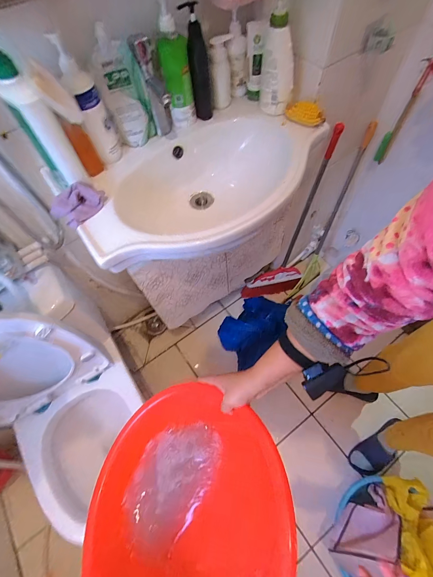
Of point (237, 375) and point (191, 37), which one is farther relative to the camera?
point (191, 37)

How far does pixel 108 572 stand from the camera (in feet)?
1.716

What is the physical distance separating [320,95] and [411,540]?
125.6 centimetres

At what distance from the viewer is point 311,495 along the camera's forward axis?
3.403 ft

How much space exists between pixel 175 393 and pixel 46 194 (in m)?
0.612

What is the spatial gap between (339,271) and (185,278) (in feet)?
1.663

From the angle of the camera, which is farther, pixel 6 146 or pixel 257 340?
pixel 257 340

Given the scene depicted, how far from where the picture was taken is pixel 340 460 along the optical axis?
1.095m

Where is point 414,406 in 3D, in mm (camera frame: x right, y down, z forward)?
(823, 492, 1128)

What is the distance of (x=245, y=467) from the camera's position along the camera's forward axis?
0.620m

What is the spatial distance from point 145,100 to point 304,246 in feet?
3.185

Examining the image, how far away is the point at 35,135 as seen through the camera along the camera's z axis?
0.503m

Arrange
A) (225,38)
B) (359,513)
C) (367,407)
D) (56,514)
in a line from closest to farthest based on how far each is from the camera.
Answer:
(225,38) → (56,514) → (359,513) → (367,407)

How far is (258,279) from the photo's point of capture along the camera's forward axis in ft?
4.393

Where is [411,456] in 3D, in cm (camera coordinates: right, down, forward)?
(77.2, 66.4, 107.2)

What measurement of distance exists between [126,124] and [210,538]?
3.095ft

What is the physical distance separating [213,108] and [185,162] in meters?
0.182

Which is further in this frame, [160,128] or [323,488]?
[323,488]

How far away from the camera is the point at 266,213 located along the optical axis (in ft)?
1.822

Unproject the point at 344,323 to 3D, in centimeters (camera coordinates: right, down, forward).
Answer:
(18.4, 5.1, 39.0)

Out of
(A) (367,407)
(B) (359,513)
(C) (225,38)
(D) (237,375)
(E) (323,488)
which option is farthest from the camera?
(A) (367,407)

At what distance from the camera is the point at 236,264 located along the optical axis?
96.6 cm

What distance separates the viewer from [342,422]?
1167 mm
